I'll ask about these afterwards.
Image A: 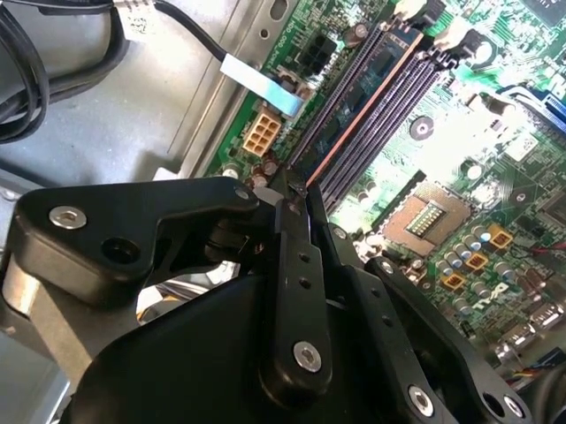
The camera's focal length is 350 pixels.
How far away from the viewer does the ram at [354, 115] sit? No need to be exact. 16 cm
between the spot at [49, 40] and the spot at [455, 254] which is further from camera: the spot at [455, 254]
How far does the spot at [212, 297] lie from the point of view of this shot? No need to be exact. 8 cm
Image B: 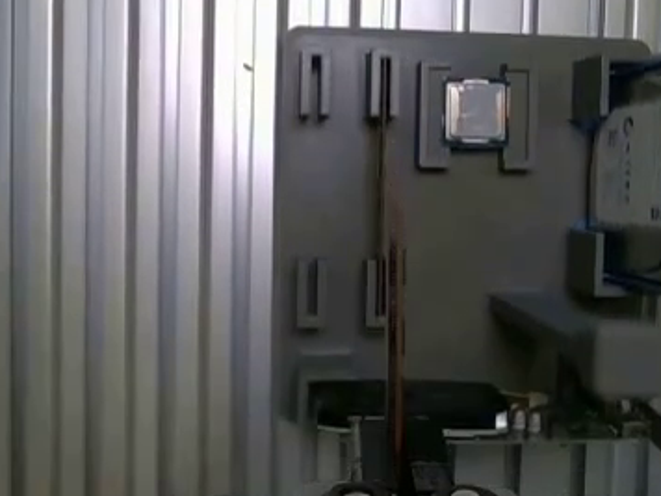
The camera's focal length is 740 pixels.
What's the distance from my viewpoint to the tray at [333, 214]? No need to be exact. 40 cm
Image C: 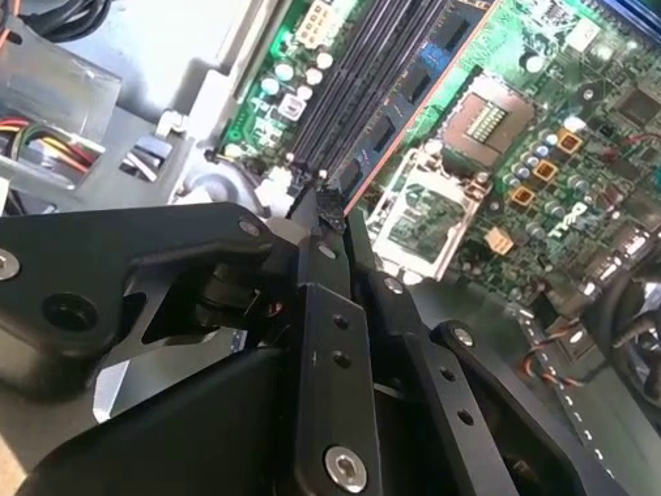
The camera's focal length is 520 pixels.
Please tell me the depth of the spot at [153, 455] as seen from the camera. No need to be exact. 6 cm
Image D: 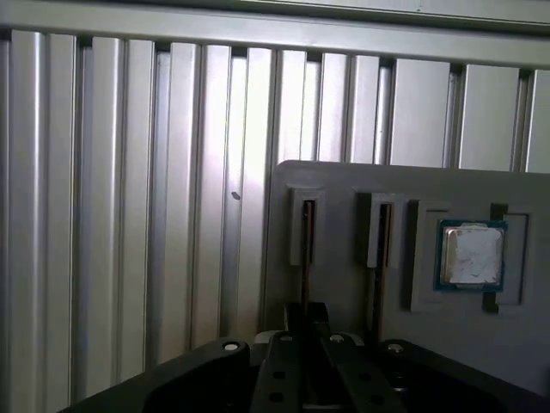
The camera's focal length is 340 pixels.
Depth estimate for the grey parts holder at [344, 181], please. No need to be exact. 18 cm
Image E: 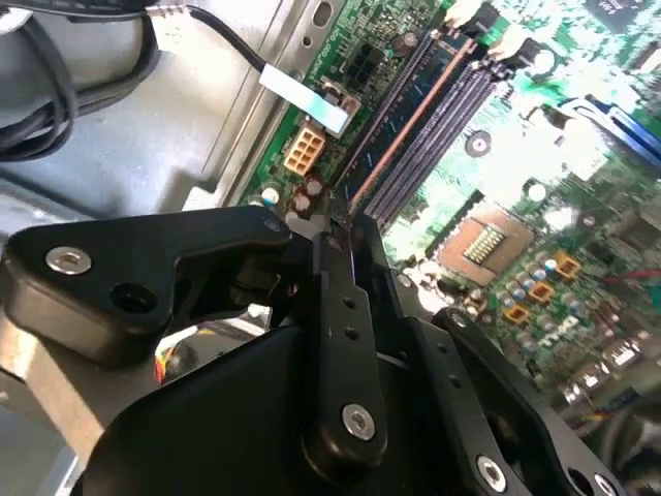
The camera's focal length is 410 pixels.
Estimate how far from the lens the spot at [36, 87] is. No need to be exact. 17 cm
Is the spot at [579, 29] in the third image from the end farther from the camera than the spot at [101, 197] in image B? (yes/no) no
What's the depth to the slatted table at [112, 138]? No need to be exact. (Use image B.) 39 cm
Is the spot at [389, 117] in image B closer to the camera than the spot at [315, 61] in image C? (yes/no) no
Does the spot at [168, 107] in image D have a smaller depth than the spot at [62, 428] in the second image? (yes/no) yes
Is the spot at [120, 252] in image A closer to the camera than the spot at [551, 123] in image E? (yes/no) yes
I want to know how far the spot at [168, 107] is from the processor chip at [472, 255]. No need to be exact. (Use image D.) 17 cm
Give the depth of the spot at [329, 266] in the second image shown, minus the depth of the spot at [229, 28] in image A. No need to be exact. 24 cm
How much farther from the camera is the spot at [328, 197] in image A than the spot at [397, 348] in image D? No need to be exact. 7 cm
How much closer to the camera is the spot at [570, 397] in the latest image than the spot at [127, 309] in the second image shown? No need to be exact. 14 cm
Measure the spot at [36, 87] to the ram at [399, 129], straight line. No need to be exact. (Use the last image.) 16 cm
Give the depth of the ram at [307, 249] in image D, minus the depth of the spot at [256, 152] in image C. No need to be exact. -12 cm
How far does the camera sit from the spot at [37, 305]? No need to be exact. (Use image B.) 39 cm
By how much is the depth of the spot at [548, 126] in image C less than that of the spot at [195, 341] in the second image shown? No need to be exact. 12 cm
